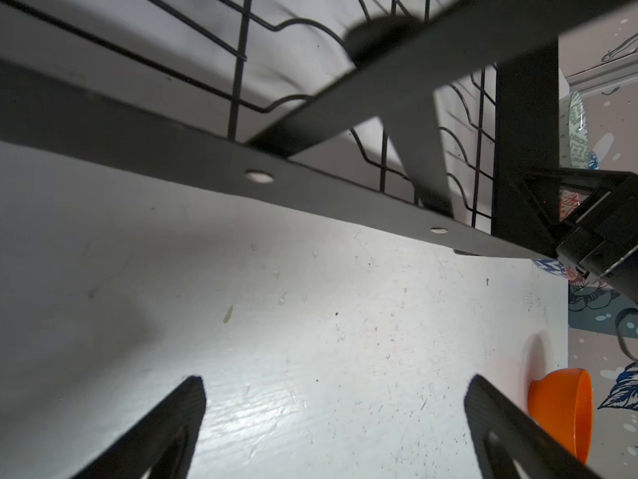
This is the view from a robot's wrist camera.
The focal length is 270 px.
1. Please verify whether the lens is less than 37 cm from the spot at (x=355, y=414).
yes
2. What distance separates the spot at (x=56, y=307) from the camera?
about 9.9 cm
3. Roughly how far is the spot at (x=519, y=343) from the spot at (x=48, y=252) in the actual scene?
about 46.9 cm
